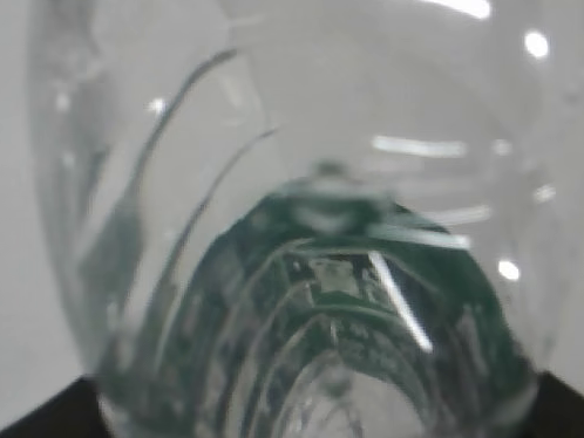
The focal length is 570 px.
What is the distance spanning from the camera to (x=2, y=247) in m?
0.301

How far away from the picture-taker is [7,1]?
1.040 feet

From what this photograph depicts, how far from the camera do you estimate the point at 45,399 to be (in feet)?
1.047

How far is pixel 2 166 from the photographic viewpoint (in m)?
0.305

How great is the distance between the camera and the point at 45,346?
323 millimetres

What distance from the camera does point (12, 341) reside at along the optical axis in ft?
0.987

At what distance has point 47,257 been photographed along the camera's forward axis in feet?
1.082

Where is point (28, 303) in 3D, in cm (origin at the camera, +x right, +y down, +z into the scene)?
(-13.8, 4.4, 31.3)

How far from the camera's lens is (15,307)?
1.002 ft

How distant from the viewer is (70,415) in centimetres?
7.8
